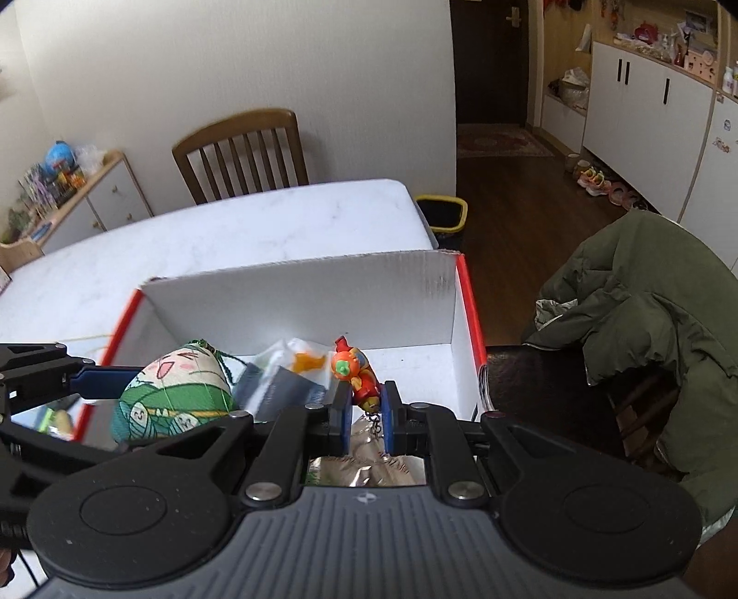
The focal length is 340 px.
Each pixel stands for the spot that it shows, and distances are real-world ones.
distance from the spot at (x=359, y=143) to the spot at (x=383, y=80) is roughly 25.3 cm
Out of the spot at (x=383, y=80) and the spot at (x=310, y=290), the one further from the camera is the spot at (x=383, y=80).
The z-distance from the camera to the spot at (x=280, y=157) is 105.5 cm.
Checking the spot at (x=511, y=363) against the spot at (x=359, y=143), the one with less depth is the spot at (x=511, y=363).
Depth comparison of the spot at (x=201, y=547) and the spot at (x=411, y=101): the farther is the spot at (x=411, y=101).
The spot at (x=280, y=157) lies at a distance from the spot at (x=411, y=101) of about 49.3 cm.
